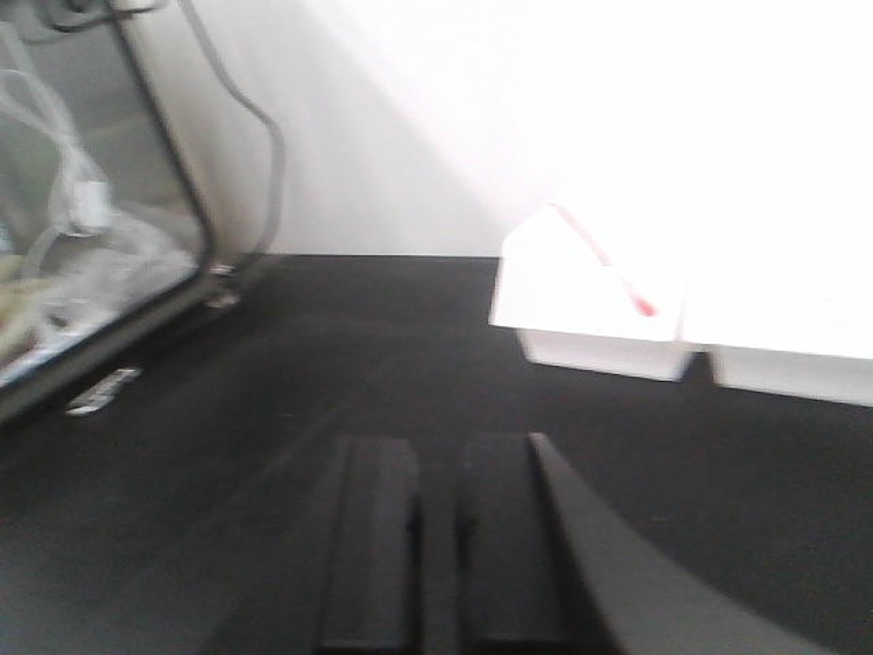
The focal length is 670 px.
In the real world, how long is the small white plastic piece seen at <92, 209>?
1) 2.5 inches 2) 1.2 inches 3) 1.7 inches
1) 2.5 inches
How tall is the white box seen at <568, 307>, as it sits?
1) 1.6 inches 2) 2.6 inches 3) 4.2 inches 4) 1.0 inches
3) 4.2 inches
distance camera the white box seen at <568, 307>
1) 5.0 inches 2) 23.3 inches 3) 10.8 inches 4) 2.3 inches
2) 23.3 inches
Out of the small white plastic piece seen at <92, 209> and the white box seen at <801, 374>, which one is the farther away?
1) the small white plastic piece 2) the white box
1) the small white plastic piece
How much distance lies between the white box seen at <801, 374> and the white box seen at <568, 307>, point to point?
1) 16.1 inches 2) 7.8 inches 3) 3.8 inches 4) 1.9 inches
2) 7.8 inches
